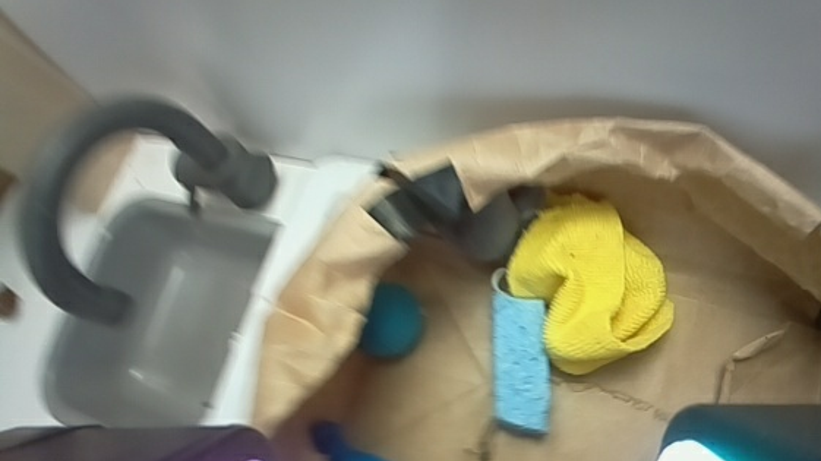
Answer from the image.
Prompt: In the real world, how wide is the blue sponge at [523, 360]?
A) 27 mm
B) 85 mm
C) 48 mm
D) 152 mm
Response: A

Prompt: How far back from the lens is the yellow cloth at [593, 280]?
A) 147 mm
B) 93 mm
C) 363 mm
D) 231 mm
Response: D

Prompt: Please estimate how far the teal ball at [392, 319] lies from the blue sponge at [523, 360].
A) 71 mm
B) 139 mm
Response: A

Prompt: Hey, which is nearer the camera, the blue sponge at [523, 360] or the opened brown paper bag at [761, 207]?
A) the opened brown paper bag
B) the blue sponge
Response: A

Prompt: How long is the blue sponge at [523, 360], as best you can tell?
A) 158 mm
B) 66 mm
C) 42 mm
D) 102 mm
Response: B

